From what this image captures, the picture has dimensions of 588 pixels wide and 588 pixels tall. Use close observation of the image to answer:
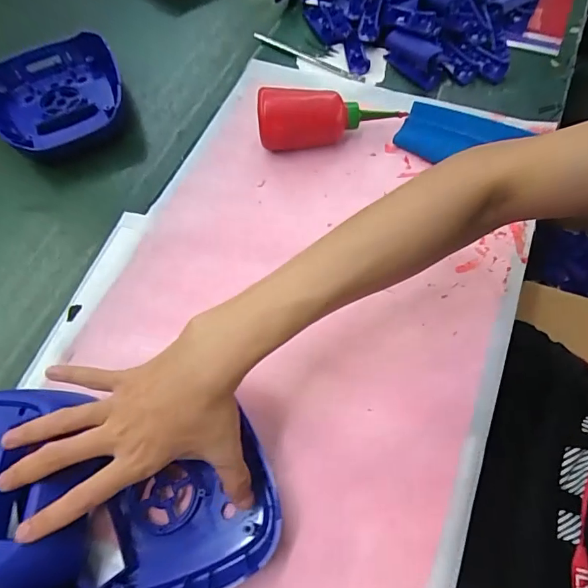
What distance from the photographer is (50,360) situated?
0.442m

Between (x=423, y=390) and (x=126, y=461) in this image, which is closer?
(x=126, y=461)

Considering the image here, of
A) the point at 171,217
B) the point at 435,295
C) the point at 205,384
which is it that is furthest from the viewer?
the point at 171,217

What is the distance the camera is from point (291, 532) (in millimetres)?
353

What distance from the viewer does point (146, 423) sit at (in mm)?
299

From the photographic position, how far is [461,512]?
0.344 meters

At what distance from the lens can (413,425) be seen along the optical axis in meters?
0.383

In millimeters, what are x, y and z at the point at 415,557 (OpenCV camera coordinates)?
(96, 205, 338)

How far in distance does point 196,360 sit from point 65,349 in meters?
0.220

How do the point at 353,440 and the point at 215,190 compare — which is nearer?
the point at 353,440

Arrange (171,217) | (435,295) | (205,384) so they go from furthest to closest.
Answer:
(171,217)
(435,295)
(205,384)

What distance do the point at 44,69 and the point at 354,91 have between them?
419 millimetres

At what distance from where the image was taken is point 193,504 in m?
0.364

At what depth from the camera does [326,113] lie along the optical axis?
0.518 metres

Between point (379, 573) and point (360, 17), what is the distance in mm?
651

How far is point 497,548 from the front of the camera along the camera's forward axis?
1.523ft

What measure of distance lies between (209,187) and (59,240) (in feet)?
0.566

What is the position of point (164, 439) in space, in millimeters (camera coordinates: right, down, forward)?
(-82, 94, 298)

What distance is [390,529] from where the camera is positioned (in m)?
0.348

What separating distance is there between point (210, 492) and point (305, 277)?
0.199 m

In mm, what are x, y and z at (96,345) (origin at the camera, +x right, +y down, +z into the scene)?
(-185, 49, 445)

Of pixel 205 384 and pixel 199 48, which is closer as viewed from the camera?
pixel 205 384

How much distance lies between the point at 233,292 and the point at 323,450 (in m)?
0.191
